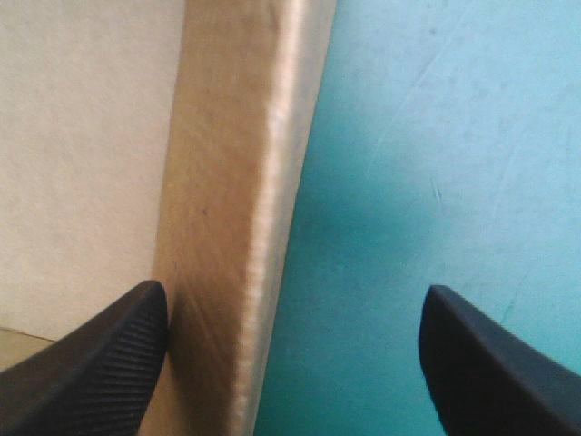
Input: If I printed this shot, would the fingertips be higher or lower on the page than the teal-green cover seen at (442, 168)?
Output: lower
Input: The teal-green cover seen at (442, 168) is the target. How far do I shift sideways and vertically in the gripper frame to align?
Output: right: 5.6 cm, up: 2.3 cm
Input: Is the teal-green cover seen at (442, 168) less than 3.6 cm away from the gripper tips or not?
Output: no
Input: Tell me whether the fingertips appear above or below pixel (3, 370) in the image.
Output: above
